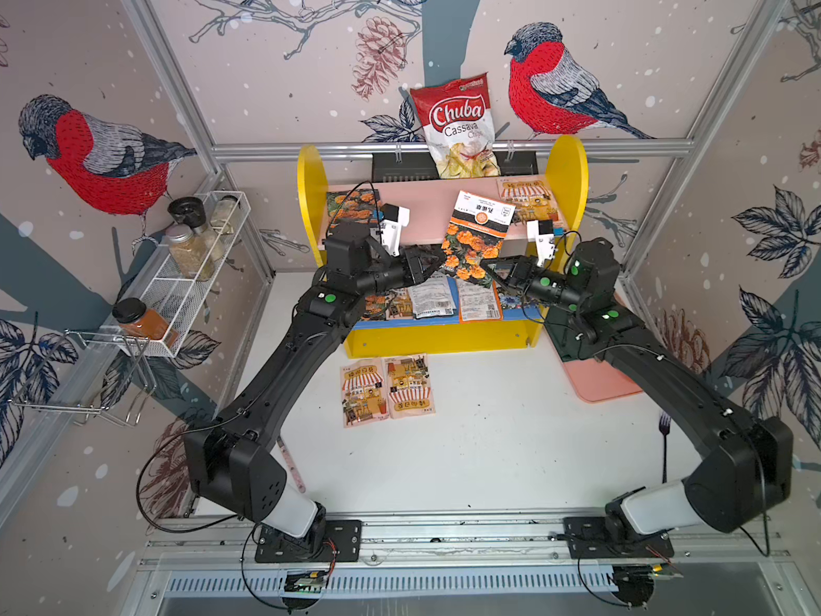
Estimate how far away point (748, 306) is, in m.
0.810
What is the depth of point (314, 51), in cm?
80.9
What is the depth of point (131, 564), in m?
0.711
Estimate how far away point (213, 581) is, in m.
0.708
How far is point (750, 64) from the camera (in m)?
0.793
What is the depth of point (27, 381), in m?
0.545
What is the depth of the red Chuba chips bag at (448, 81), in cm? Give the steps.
Opposite edges: (410, 89), (486, 73)
True size: about 17.8 cm
Size in the image = sqrt((486 - 410)^2 + (89 - 73)^2) = 78 px
Focal length: about 380 px
Depth = focal length * true size / size in the image = 380 * 17.8 / 78 = 86.7 cm
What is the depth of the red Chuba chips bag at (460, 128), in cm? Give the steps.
Opposite edges: (426, 134), (494, 123)
True size: about 16.3 cm
Size in the image = sqrt((494 - 426)^2 + (134 - 123)^2) = 69 px
Depth = focal length * true size / size in the image = 380 * 16.3 / 69 = 89.8 cm
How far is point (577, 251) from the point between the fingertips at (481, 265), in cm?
18.5
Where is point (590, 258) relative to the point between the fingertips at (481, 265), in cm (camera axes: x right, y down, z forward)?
14.5, 0.4, -14.3
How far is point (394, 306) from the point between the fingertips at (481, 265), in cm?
30.8
